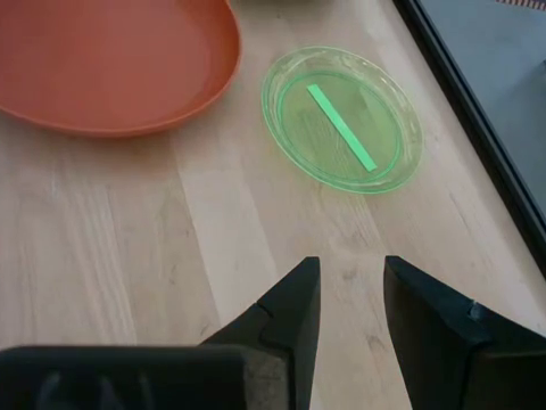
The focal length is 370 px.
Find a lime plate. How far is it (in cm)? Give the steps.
Position in the image: (341, 120)
Endpoints: (264, 80), (419, 158)
Span in the image = sqrt((419 - 264)^2 + (158 - 80)^2) = 174 px
True span ≈ 16.2 cm
Distance from the camera = focal length * true span / span in the image = 370 * 16.2 / 174 = 34.4 cm
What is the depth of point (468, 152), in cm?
38.7
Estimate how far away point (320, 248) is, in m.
0.278
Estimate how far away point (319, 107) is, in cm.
33.7
